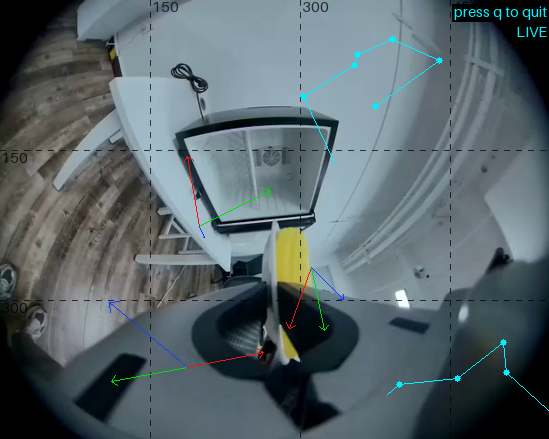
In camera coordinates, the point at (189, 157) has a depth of 32 cm.
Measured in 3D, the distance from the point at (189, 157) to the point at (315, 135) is 41 cm.
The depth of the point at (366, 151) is 101 cm.
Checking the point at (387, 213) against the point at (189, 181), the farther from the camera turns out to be the point at (387, 213).
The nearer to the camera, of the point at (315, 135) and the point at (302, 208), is the point at (315, 135).
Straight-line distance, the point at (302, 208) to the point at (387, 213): 233 cm.
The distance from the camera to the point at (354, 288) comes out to 250 cm.
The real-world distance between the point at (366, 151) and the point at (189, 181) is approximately 145 cm.
